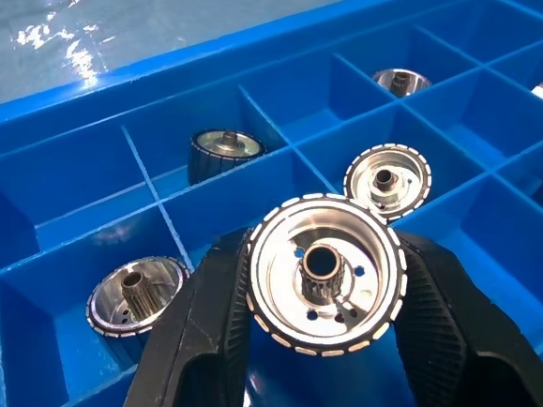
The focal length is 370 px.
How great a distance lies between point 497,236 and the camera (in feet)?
0.471

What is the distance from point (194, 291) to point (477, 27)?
21.8 centimetres

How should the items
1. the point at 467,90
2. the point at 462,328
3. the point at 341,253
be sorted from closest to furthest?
the point at 462,328, the point at 341,253, the point at 467,90

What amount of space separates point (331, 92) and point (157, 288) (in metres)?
0.131

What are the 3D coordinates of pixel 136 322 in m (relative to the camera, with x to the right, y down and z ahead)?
(-0.043, 0.038, 0.117)

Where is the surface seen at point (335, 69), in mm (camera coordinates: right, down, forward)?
(32, -66, 181)

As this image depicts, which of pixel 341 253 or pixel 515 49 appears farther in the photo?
pixel 515 49

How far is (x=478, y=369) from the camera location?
0.059 metres

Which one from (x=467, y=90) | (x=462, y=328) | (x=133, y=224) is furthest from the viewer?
(x=467, y=90)

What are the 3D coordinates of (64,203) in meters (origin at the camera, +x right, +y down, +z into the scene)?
(-0.089, 0.000, 0.157)

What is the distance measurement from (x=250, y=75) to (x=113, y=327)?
114mm

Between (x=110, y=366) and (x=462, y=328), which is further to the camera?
(x=110, y=366)

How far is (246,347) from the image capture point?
0.260 ft

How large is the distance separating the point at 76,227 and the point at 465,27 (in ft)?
0.746

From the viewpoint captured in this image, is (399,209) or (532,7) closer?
(399,209)

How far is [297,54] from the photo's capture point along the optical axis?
0.552ft

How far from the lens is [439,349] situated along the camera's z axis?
6.8cm

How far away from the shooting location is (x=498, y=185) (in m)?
0.134

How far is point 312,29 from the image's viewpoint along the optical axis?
0.163 metres

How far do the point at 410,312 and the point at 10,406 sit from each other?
0.095m

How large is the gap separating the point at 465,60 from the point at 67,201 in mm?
196

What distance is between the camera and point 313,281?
0.081m

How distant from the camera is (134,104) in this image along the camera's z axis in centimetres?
14.4
